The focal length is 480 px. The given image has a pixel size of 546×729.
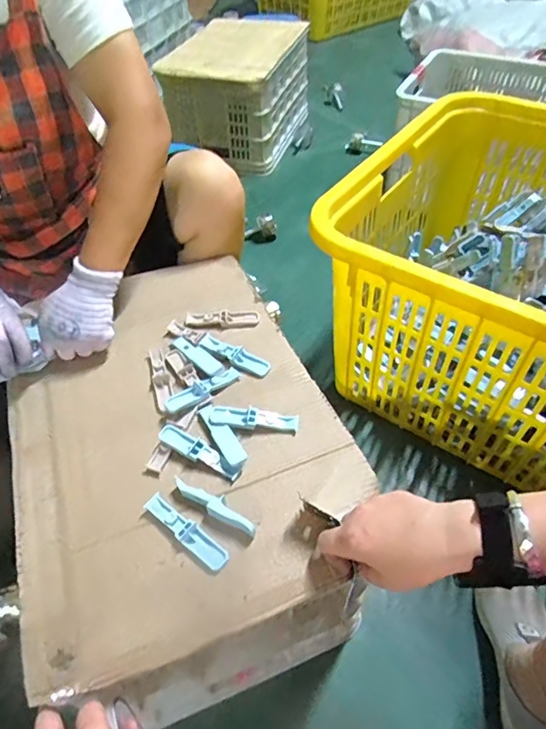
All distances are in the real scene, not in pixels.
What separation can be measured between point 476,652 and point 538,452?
295 mm

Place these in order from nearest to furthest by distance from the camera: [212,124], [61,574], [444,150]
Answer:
1. [61,574]
2. [444,150]
3. [212,124]

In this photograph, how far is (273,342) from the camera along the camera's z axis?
0.635 meters

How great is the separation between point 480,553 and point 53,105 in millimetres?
691

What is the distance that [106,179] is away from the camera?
0.614 metres

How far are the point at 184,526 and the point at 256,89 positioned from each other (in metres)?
1.402

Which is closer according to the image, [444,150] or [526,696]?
[526,696]

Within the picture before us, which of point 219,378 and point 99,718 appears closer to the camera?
point 99,718

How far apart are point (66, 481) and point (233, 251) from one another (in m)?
0.425

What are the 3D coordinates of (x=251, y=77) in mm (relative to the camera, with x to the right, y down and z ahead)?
(-64, -866, 1443)

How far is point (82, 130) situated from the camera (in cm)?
67.6

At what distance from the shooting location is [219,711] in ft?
2.035

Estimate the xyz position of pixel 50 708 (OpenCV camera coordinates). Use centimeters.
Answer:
(-18.4, 28.4, 39.6)

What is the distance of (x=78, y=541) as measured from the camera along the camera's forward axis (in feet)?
1.530

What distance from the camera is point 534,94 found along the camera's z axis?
1.578m

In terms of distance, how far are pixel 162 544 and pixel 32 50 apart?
1.941 ft

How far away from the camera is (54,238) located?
30.02 inches

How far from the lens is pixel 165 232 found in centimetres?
75.7

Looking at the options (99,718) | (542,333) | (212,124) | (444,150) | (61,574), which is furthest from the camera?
(212,124)

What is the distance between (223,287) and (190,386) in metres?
0.210

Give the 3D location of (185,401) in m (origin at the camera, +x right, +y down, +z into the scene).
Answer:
(-0.102, 0.043, 0.556)

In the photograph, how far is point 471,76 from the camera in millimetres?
1536
